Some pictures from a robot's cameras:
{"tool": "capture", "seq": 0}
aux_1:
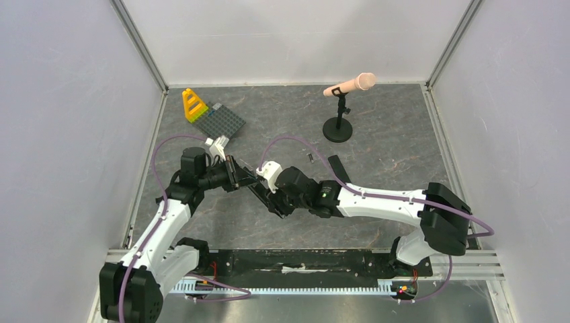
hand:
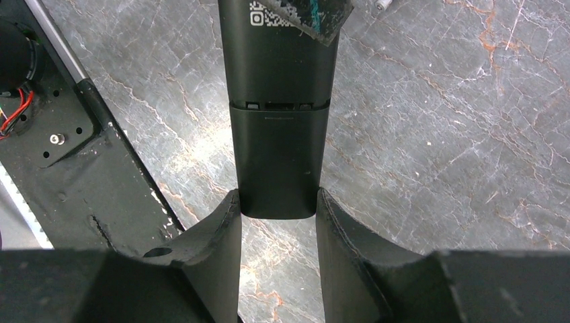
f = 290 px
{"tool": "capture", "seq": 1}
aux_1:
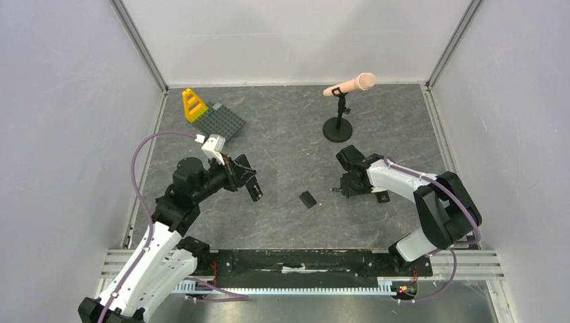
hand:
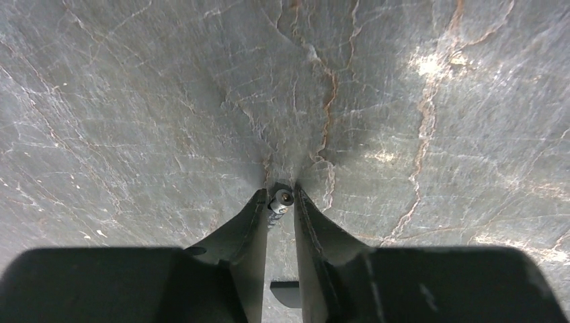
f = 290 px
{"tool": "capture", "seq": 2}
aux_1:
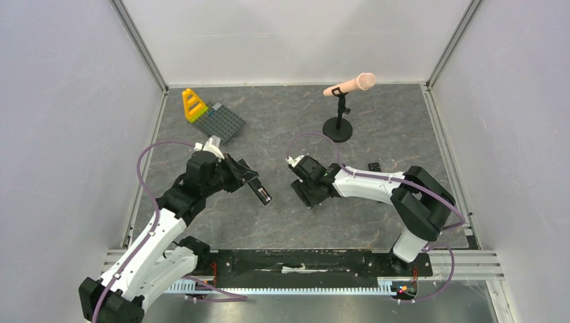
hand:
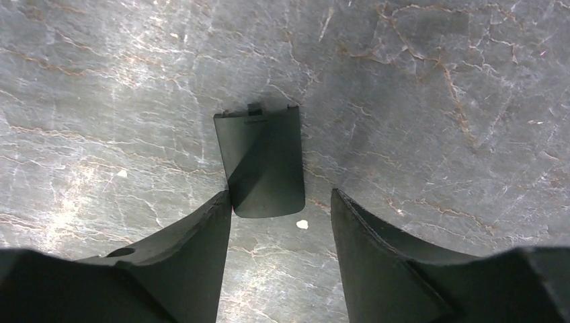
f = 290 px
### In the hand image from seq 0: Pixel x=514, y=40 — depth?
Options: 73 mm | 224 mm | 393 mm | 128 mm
224 mm

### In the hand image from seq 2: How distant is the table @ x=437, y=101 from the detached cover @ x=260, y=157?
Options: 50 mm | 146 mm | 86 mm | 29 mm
86 mm

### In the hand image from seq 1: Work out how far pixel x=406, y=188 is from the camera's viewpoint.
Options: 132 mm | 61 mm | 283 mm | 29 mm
132 mm

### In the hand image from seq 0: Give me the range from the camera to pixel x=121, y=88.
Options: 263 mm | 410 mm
263 mm

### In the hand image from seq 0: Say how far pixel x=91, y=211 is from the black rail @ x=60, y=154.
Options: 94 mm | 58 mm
58 mm

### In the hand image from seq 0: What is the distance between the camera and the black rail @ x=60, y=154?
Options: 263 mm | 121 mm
263 mm

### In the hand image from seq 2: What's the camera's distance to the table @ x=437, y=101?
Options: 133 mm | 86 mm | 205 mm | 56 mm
133 mm

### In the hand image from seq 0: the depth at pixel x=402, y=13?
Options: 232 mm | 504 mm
232 mm

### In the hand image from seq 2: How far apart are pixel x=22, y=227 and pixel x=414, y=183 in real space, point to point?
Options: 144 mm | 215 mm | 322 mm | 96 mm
215 mm

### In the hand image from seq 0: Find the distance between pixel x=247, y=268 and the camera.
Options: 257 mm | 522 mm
257 mm

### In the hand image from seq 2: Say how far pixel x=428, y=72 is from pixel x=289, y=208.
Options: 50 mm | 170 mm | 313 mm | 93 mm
93 mm

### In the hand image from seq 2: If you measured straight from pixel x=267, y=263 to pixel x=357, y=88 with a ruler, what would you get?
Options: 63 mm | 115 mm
115 mm

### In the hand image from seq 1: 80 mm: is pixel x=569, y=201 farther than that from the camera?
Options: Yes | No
Yes

